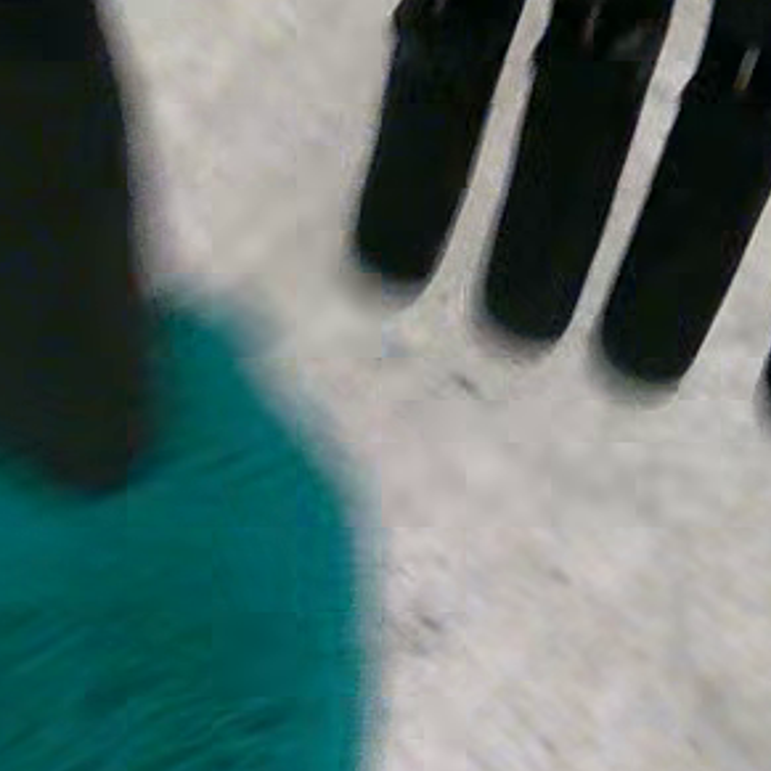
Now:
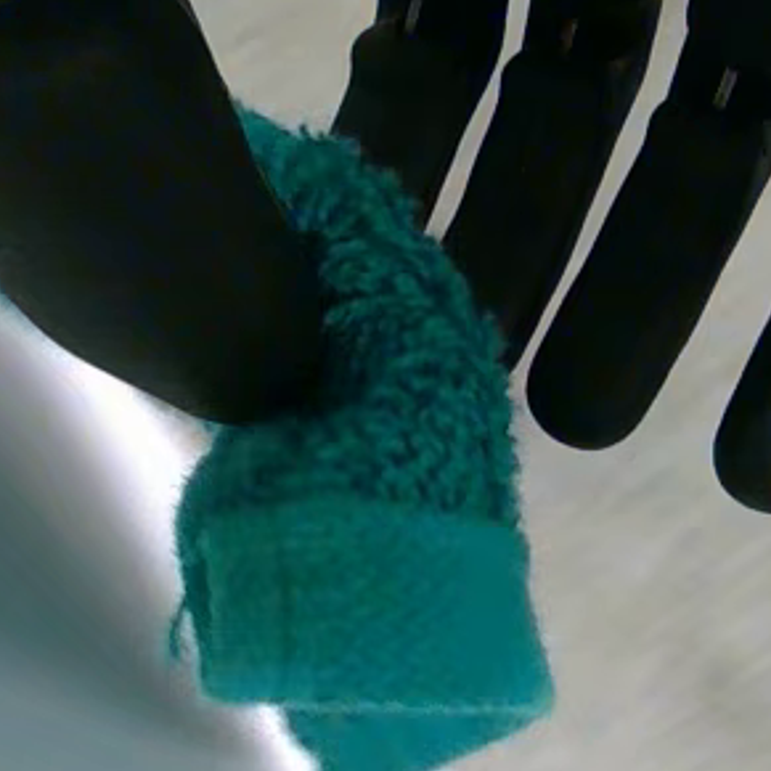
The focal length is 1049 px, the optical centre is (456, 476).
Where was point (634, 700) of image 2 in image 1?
[612, 726]
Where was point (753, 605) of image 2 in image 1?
[755, 611]
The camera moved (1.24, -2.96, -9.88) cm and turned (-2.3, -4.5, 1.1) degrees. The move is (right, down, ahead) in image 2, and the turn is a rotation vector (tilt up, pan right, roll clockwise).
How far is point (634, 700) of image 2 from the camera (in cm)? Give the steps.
In image 1: (612, 726)
Lens distortion: small
Without the rotation = (612, 726) rotated by (2.3, 4.5, -1.1) degrees = (700, 681)
Disparity in x = 700 - 634 = 66 px
Pixels from centre = 700 - 456 = 244 px
Depth = (focal length * move right - pixels from centre * move ahead) / disparity = (1049 * 1.24 - 244 * (-9.88)) / 66 = (1300.76 - (-2410.72)) / 66 = 3711.48 / 66 = 56.2 cm
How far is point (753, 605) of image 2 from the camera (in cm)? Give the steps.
In image 1: (755, 611)
Lens distortion: small
Without the rotation = (755, 611) rotated by (2.3, 4.5, -1.1) degrees = (847, 565)
Disparity in x = 847 - 753 = 94 px
Pixels from centre = 847 - 456 = 391 px
Depth = (focal length * move right - pixels from centre * move ahead) / disparity = (1049 * 1.24 - 391 * (-9.88)) / 94 = (1300.76 - (-3863.08)) / 94 = 5163.84 / 94 = 54.9 cm
